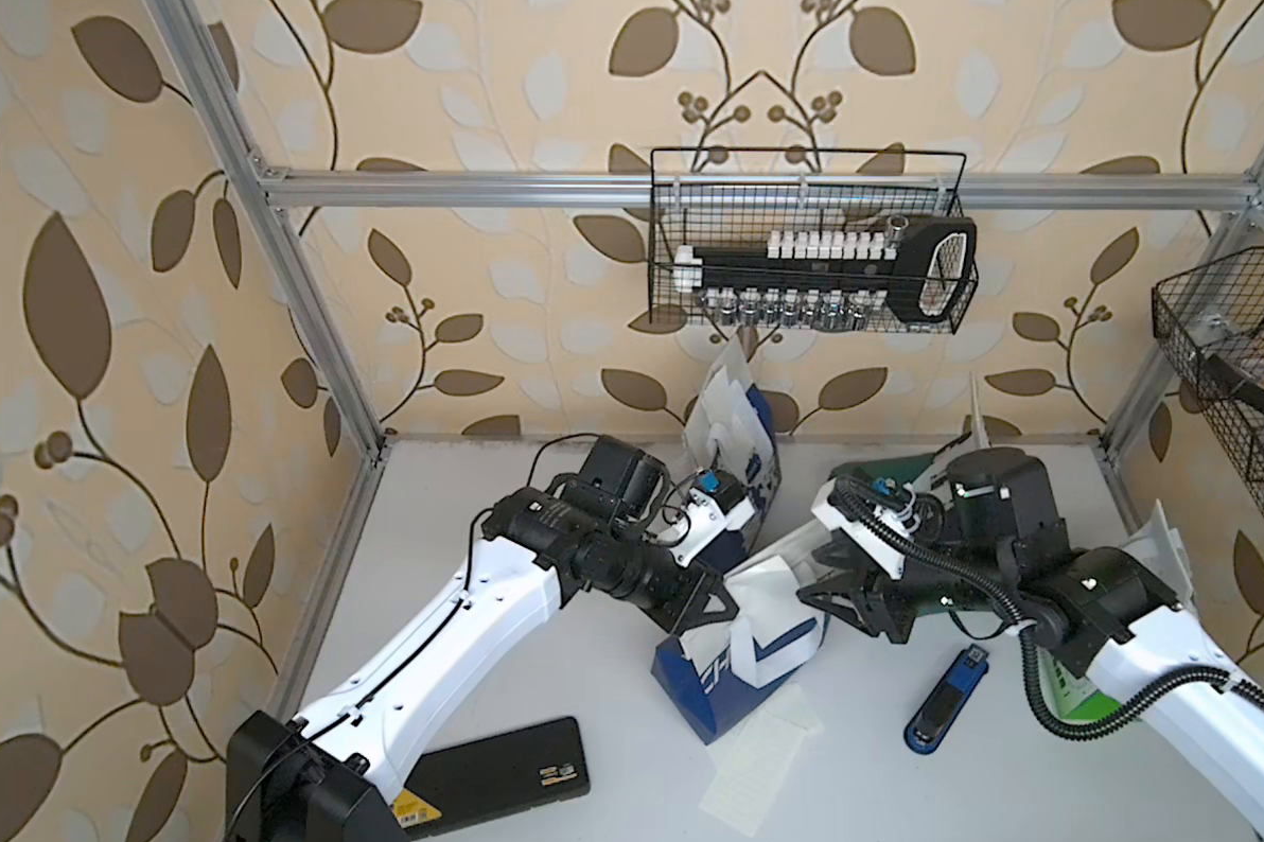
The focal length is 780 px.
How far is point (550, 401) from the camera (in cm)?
120.5
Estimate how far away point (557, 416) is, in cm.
122.9
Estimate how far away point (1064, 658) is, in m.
0.536
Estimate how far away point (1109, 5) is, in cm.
79.9
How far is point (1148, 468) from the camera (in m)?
1.208
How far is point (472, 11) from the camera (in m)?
0.806
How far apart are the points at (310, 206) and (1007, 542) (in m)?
0.913
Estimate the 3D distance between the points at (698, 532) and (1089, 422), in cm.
85.0
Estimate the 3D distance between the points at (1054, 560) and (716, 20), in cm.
64.4
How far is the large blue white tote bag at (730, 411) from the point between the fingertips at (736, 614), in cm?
33.6
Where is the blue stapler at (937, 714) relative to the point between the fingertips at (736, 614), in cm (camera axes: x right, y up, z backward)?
25.2, -14.2, -17.5
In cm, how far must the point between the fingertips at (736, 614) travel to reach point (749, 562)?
5.5
